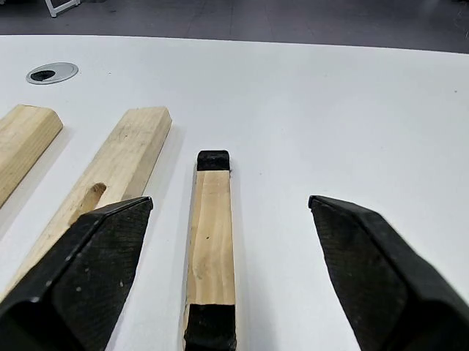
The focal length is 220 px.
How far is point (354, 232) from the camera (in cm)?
6.7
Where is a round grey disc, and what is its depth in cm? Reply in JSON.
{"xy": [51, 73], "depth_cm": 27.2}
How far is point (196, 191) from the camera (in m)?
0.153
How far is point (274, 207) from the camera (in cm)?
15.9
